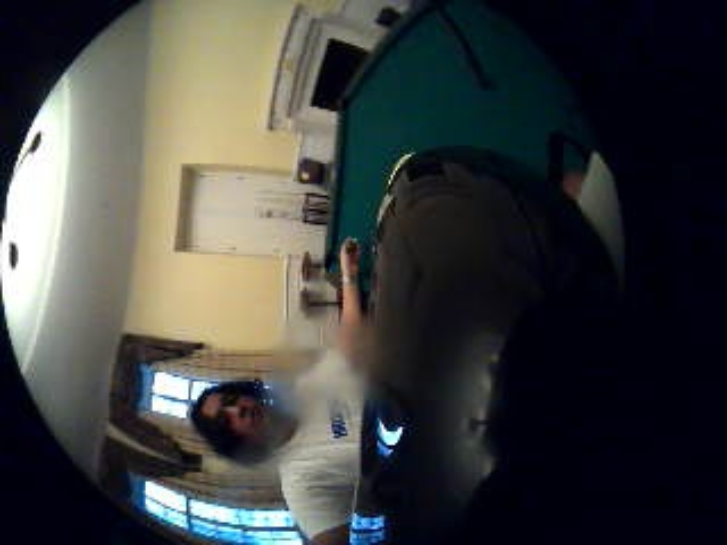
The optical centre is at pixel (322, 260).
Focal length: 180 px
farther from camera: the spot at column 244, row 300 than the spot at column 276, row 248?
Nope

The spot at column 180, row 278 closer than the spot at column 241, row 180?
Yep

Give the range difference of the spot at column 189, row 271 relative to the spot at column 355, row 314. Measure in meters.
1.75

